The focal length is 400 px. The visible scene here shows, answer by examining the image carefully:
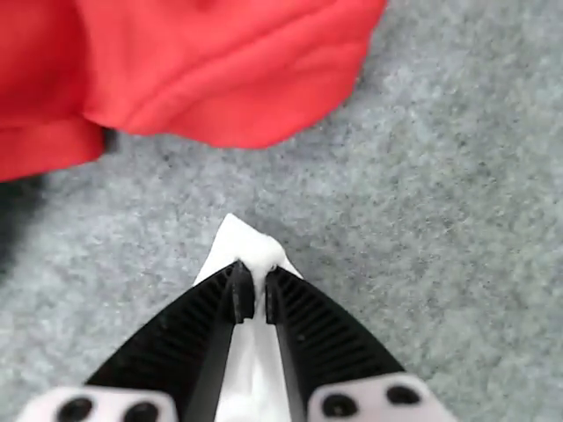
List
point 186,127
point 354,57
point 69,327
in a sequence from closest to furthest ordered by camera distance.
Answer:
point 354,57
point 186,127
point 69,327

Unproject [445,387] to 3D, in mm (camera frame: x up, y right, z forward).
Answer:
(-63, 61, 140)

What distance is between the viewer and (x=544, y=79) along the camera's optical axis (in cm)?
11.4

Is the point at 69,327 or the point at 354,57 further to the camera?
the point at 69,327

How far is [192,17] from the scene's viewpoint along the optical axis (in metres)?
0.07

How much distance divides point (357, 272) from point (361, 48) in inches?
2.92

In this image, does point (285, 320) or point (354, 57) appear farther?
point (285, 320)

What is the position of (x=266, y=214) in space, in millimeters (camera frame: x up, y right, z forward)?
(-3, -1, 120)

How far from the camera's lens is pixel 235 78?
2.89 inches

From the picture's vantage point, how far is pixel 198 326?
9.7cm

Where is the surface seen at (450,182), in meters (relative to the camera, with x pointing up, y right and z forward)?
(0.007, 0.054, 0.121)

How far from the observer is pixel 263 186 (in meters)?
0.12

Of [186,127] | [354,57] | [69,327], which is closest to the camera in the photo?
[354,57]

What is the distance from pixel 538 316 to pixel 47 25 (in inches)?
6.32

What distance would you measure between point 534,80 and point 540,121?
12 millimetres

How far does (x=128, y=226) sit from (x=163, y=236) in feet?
0.03

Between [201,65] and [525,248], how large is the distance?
0.380 feet

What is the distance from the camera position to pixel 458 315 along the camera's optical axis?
13.3cm

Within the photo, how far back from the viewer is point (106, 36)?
0.07 meters

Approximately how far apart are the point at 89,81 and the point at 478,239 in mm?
118

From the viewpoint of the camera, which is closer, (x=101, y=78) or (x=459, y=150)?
(x=101, y=78)

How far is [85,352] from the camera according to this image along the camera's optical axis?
0.420 ft

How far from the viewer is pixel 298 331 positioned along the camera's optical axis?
9.6cm
